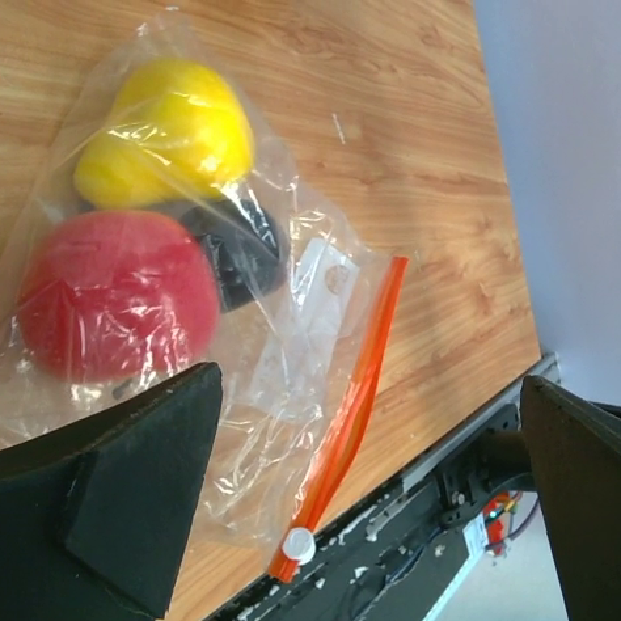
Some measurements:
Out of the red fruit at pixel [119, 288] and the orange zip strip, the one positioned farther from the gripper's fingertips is the orange zip strip.
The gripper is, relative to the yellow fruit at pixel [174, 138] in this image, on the right.
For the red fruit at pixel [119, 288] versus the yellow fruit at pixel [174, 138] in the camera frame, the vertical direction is down.
